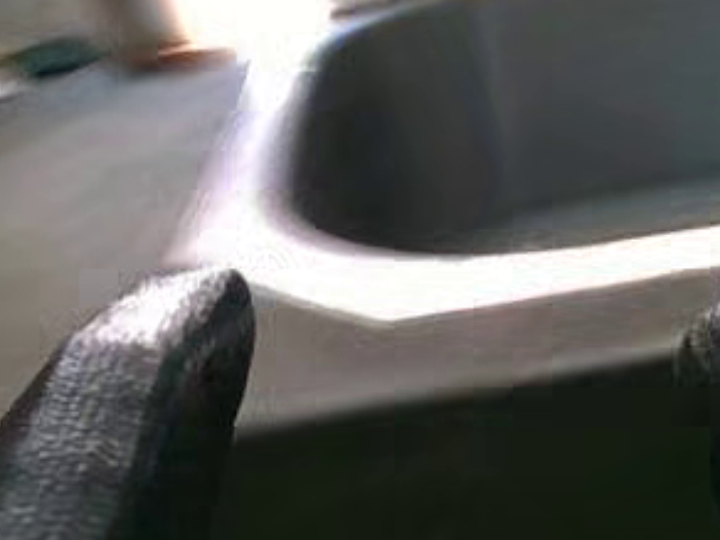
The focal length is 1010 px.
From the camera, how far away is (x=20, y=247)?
0.40 m

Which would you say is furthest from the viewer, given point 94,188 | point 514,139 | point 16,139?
point 514,139

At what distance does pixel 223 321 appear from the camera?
9.2cm

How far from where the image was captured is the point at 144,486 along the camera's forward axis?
0.213 ft

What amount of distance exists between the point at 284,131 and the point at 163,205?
7.9cm

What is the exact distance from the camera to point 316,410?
0.24 m

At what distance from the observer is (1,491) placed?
2.47 inches

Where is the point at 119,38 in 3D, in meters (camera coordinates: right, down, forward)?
(-0.162, -0.157, 0.676)

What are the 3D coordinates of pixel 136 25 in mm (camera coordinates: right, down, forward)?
(-148, -162, 663)

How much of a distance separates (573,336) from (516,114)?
19.33 inches

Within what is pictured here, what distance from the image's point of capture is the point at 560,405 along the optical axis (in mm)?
228

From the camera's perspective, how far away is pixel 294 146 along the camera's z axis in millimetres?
454

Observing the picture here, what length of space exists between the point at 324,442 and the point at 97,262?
163 millimetres

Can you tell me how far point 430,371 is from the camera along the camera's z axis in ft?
0.81

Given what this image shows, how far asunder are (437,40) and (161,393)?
633mm

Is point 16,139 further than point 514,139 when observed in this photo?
No

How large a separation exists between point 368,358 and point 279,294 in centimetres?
5.3

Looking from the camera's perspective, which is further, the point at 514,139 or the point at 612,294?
the point at 514,139

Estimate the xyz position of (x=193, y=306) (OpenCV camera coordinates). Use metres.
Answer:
(-0.015, 0.003, 0.088)

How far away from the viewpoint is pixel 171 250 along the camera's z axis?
359 mm

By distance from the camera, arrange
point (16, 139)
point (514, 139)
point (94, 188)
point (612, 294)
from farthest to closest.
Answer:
1. point (514, 139)
2. point (16, 139)
3. point (94, 188)
4. point (612, 294)

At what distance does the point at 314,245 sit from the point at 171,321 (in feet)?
0.83

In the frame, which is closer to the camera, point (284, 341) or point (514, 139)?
point (284, 341)
